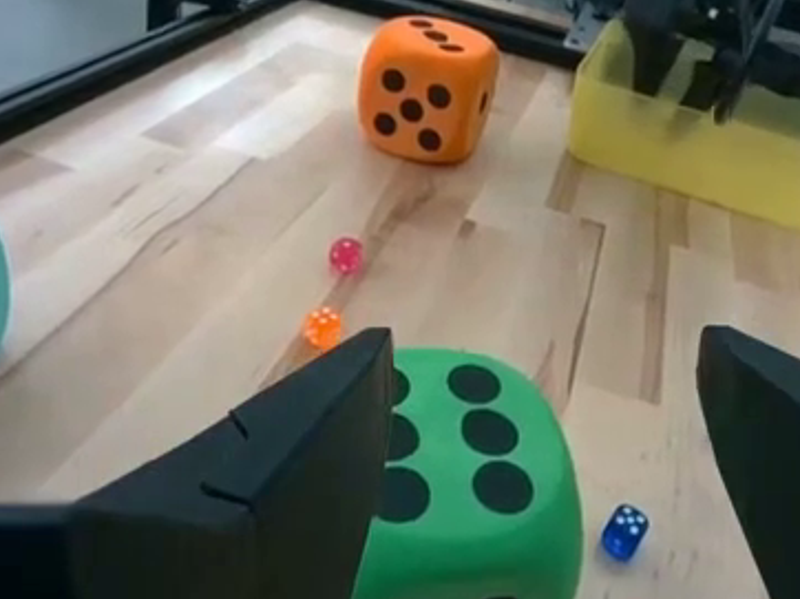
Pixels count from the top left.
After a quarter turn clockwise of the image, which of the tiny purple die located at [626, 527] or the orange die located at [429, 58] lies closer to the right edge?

the orange die

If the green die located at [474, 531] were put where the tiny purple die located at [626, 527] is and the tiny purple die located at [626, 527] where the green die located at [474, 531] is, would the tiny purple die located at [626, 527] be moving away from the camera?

no

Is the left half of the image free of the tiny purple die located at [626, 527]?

yes

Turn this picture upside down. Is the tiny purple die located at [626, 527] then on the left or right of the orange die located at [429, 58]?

left

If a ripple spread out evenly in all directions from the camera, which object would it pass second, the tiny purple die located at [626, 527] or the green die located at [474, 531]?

the tiny purple die

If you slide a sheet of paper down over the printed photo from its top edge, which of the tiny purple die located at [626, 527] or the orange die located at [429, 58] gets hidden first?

the orange die

